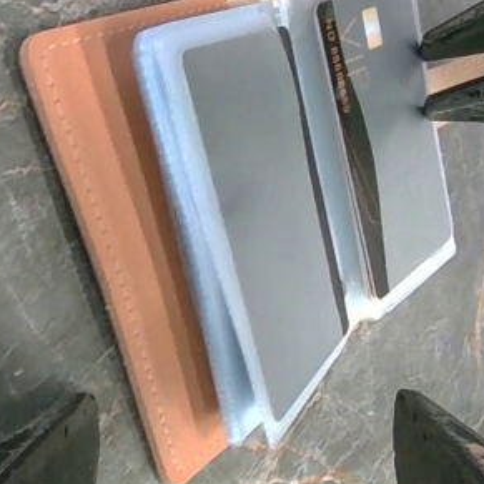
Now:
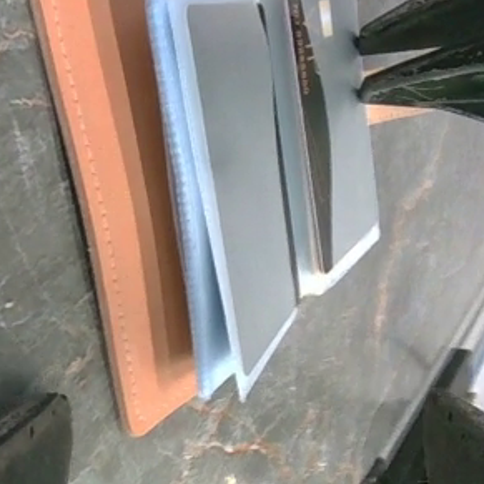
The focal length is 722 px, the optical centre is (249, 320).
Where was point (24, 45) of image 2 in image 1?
[12, 115]
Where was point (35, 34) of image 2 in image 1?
[26, 101]
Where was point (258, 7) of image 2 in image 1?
[280, 32]
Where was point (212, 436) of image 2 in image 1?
[272, 473]
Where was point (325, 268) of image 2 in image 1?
[380, 293]
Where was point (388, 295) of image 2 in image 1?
out of view
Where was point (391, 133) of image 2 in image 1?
[478, 128]
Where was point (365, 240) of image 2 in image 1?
[435, 256]
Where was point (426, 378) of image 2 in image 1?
out of view
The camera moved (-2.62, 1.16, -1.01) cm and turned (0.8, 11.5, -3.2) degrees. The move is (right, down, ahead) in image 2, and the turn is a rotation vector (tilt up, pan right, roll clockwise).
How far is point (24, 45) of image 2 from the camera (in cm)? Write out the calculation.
Match in image 1: (12, 115)
Lens distortion: small
Corrected for the turn = (12, 115) rotated by (-0.8, -11.5, 3.2) degrees = (-148, 89)
Parallax in x = -148 - 24 = -172 px
Pixels from centre = -148 - 249 = -397 px
Depth = (focal length · move right - pixels from centre · move ahead) / parallax = (722 · (-2.62) - (-397) · (-1.01)) / (-172) = (-1891.64 - 400.97) / (-172) = -2292.61 / (-172) = 13.3 cm
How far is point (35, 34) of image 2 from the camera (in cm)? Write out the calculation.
Match in image 1: (26, 101)
Lens distortion: small
Corrected for the turn = (26, 101) rotated by (-0.8, -11.5, 3.2) degrees = (-130, 76)
Parallax in x = -130 - 35 = -165 px
Pixels from centre = -130 - 249 = -379 px
Depth = (focal length · move right - pixels from centre · move ahead) / parallax = (722 · (-2.62) - (-379) · (-1.01)) / (-165) = (-1891.64 - 382.79) / (-165) = -2274.43 / (-165) = 13.8 cm
